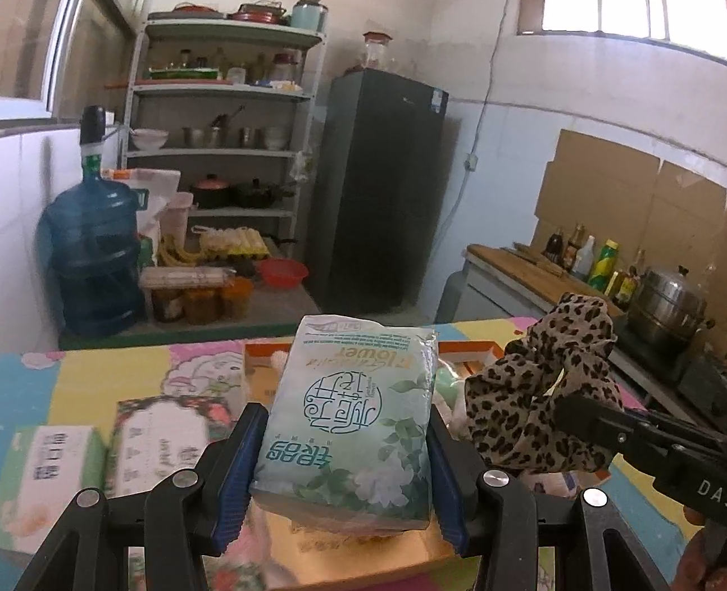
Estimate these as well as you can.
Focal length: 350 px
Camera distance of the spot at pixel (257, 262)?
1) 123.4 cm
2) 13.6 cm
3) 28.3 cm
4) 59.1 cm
1

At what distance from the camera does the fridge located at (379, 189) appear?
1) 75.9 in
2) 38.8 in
1

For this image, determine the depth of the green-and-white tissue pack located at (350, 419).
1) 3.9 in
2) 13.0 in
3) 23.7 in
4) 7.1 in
1

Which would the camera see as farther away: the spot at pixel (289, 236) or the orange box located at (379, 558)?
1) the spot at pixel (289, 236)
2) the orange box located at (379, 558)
1

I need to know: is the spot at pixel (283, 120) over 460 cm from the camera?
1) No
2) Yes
1

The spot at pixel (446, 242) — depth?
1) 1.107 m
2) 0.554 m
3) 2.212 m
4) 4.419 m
3

